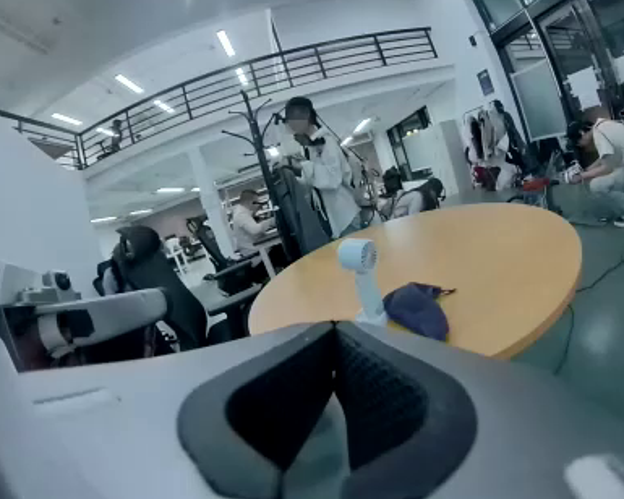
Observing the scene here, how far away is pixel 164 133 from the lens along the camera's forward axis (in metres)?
3.404

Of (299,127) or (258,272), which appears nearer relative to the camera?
(299,127)

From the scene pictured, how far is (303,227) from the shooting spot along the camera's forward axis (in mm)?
1318

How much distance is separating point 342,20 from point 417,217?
4707 millimetres

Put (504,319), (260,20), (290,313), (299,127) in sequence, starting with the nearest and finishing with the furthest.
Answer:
(504,319) < (290,313) < (299,127) < (260,20)

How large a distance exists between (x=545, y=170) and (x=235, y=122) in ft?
15.871

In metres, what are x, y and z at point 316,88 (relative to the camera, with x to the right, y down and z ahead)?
(0.032, -2.575, 3.391)

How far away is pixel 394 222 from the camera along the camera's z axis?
113.5 cm

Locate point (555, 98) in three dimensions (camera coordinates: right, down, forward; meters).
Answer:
(3.399, -1.984, 2.011)

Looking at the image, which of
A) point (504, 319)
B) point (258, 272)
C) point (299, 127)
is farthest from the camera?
point (258, 272)

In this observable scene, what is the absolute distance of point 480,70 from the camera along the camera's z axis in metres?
2.777

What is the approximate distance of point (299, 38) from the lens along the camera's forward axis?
3.451 m

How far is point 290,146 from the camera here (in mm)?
1392

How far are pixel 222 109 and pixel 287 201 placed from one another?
308.6 cm

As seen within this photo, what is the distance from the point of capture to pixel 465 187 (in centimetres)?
418.3

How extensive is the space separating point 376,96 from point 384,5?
2.102 m

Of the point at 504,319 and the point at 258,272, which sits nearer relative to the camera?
the point at 504,319

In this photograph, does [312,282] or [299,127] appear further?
[299,127]

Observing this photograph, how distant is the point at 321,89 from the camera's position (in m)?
3.401

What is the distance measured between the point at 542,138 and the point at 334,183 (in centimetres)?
379.0

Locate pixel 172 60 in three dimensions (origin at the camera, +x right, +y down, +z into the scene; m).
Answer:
(-3.060, -3.766, 3.856)

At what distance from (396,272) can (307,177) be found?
0.915 m

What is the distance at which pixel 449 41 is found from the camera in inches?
118.45
